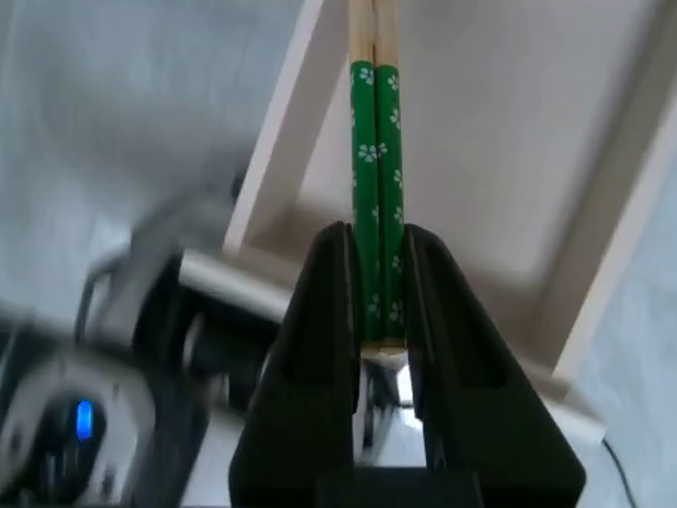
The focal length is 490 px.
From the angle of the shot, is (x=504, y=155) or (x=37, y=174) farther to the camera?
(x=37, y=174)

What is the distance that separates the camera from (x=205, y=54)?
3.230ft

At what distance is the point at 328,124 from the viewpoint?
0.604m

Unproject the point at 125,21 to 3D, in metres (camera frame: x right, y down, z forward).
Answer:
(-0.444, -0.486, 1.008)

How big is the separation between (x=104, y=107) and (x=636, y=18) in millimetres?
975

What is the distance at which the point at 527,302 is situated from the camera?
1.899 ft

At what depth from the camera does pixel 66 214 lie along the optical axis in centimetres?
110.0

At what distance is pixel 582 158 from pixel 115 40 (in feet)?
3.096

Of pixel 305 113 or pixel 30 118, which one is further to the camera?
pixel 30 118

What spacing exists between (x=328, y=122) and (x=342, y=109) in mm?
24

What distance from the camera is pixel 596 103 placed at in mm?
546

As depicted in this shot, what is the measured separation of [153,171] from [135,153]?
56 mm

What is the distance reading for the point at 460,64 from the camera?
1.870 feet

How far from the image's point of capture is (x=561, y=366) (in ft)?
1.436

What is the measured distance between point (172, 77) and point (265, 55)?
20.3cm

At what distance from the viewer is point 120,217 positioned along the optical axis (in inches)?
41.98

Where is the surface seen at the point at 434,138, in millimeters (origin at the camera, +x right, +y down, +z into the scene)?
(116, -140, 585)

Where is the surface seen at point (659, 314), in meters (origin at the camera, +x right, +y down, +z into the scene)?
(0.593, 0.111, 0.887)

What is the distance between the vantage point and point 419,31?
0.573 meters

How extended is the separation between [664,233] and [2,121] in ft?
4.581

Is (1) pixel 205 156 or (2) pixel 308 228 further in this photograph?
(1) pixel 205 156
